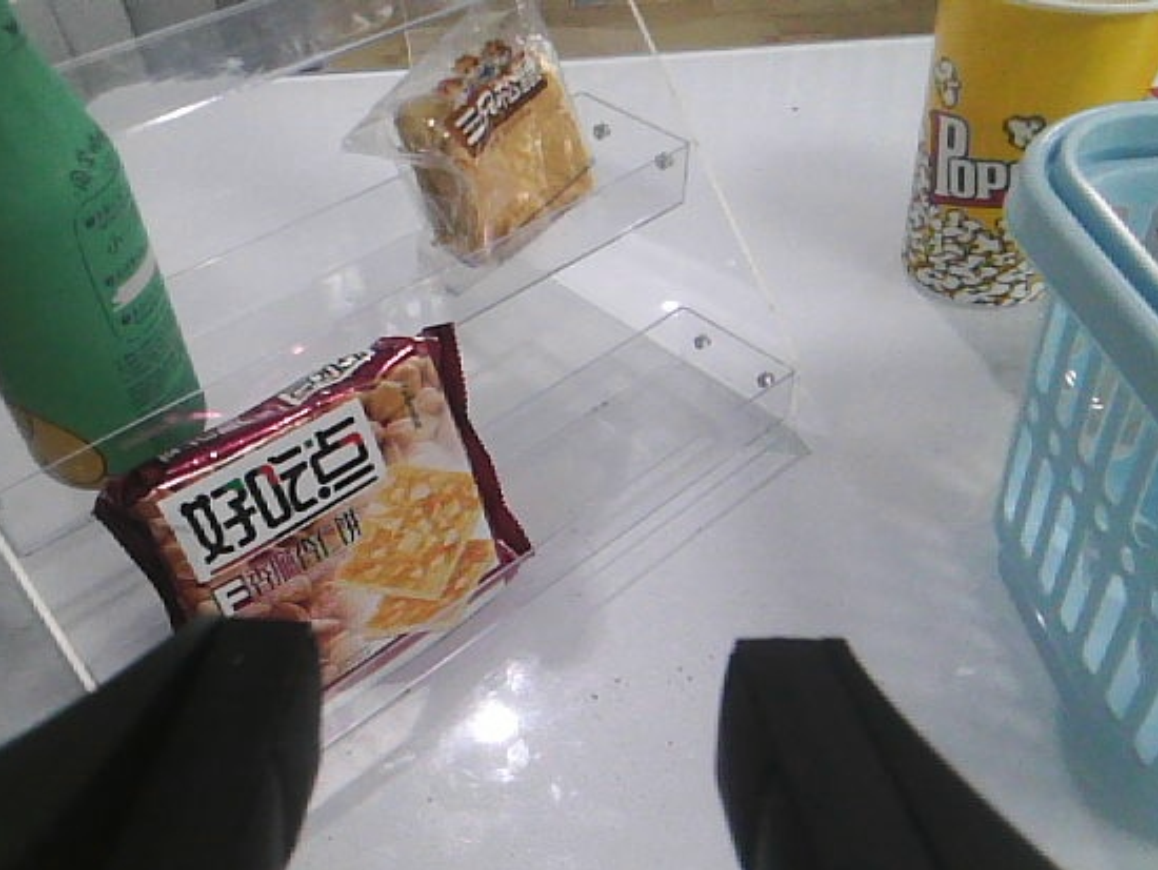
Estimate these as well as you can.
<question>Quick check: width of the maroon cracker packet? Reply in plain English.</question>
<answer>Around 13.7cm, I'd say.</answer>
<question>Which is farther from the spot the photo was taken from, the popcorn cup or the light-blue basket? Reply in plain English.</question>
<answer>It's the popcorn cup.</answer>
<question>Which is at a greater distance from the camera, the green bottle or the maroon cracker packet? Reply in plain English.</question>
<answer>The maroon cracker packet.</answer>
